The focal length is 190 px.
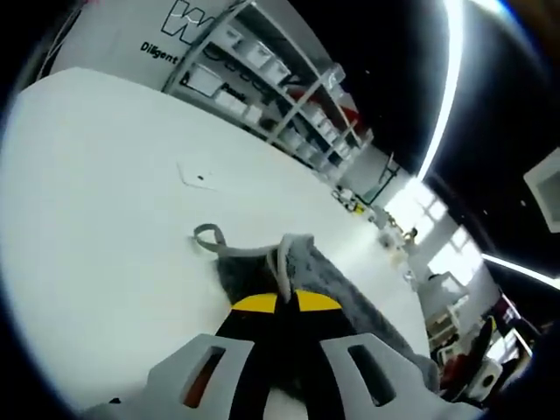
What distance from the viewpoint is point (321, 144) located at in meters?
4.032

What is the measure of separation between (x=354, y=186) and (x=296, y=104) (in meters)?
3.760

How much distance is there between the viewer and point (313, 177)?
122.5 centimetres

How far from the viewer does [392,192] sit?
16.551 feet

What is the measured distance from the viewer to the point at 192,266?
0.138 m

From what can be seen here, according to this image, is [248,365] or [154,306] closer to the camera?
[248,365]

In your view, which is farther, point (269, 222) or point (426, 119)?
point (426, 119)

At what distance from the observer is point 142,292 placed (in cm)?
8.9

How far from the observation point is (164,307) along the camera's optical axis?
0.306ft

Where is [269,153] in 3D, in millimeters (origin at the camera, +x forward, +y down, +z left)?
(823, -254, 62)

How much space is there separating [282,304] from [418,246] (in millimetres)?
5860

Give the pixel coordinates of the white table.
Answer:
(105, 200)

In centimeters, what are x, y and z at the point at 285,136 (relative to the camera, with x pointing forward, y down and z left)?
(294.7, -122.4, -3.8)

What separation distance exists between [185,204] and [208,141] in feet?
0.912

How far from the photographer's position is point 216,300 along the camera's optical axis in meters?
0.128

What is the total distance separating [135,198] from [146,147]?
0.121 meters

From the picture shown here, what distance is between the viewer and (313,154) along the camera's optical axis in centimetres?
364.5

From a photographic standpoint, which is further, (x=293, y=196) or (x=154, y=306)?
(x=293, y=196)
